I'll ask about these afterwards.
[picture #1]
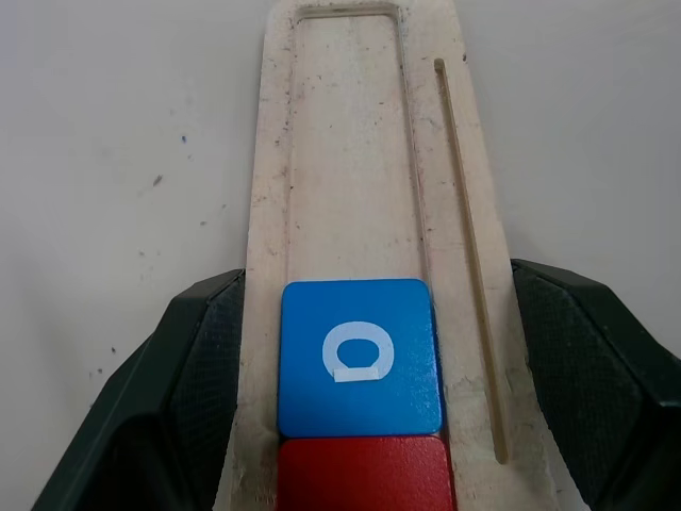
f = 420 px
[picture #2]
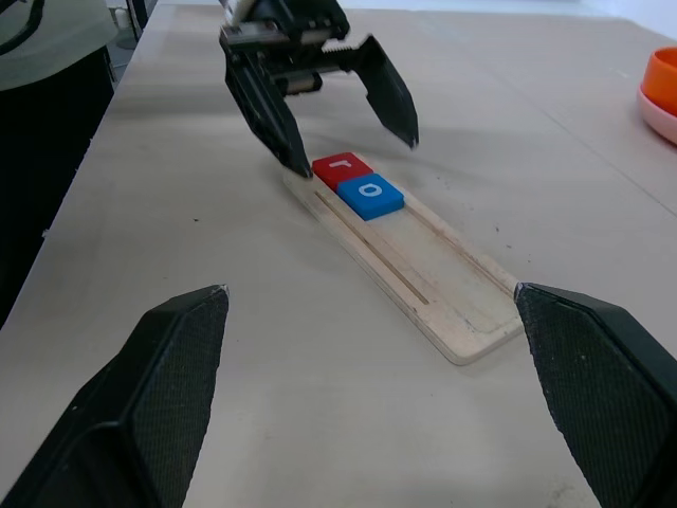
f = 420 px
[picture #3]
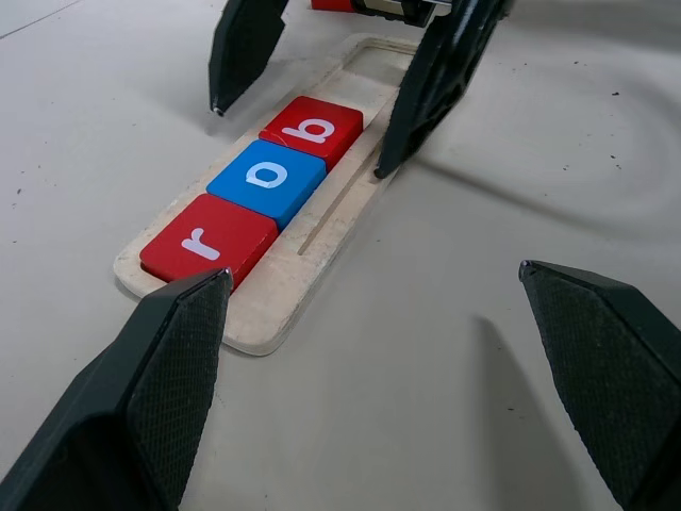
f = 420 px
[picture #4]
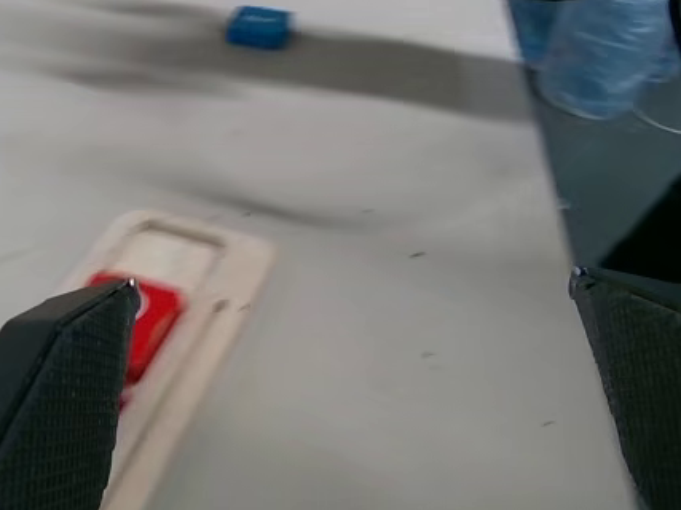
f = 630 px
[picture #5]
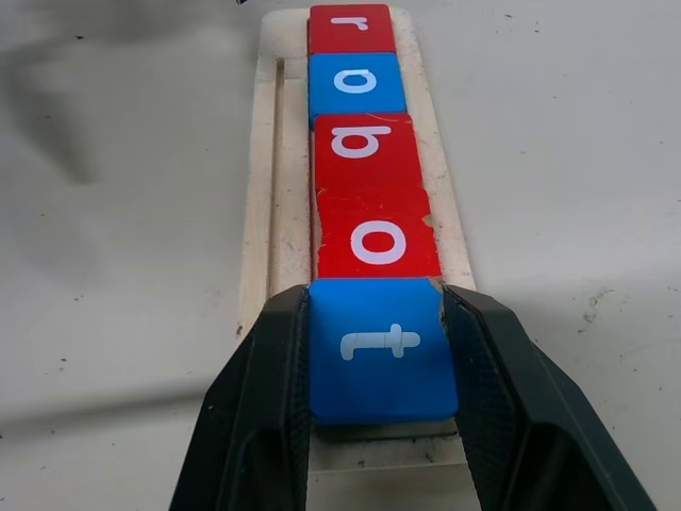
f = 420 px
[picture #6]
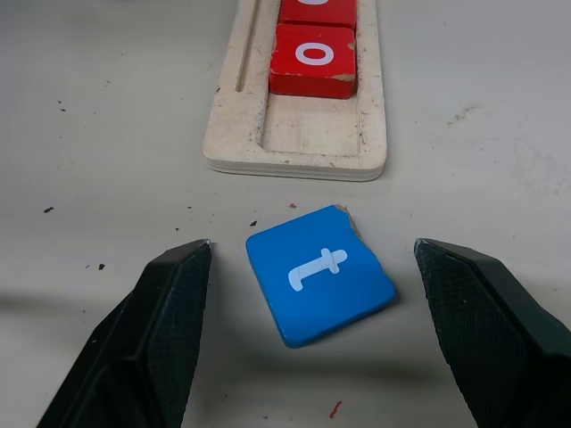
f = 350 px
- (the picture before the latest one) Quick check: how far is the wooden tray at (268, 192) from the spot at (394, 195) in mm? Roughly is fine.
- Approximately 39 mm
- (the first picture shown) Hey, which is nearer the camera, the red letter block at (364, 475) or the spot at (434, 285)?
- The red letter block at (364, 475)
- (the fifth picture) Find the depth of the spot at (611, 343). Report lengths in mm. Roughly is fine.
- Approximately 103 mm
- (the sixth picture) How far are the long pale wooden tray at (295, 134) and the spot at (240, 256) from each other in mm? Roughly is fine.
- Approximately 48 mm
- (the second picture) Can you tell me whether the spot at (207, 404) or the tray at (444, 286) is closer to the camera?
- The spot at (207, 404)
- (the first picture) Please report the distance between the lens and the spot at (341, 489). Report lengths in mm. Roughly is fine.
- Approximately 73 mm
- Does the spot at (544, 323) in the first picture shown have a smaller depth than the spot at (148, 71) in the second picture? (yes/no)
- Yes
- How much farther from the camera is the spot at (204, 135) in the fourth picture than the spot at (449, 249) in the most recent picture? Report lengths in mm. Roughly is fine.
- 183 mm
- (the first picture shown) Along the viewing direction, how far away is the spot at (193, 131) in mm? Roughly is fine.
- Approximately 119 mm
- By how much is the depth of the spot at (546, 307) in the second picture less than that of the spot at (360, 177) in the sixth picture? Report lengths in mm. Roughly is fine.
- 24 mm
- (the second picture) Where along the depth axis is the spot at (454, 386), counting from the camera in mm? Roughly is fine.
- Approximately 167 mm
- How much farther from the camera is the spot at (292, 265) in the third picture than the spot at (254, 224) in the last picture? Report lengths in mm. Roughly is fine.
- 22 mm
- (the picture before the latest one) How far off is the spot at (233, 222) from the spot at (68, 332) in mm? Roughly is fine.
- Approximately 51 mm
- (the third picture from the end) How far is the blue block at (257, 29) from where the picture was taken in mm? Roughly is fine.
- Approximately 327 mm
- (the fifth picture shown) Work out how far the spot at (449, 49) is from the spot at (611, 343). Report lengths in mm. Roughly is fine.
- Approximately 120 mm
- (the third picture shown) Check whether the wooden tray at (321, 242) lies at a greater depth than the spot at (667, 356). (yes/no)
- Yes
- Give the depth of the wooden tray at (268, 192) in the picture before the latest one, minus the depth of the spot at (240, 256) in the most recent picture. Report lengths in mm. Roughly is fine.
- 26 mm
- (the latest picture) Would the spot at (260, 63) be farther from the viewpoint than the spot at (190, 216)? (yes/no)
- Yes
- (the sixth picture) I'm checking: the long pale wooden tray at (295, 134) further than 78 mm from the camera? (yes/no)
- Yes
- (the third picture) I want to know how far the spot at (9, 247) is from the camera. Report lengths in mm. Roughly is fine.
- Approximately 140 mm
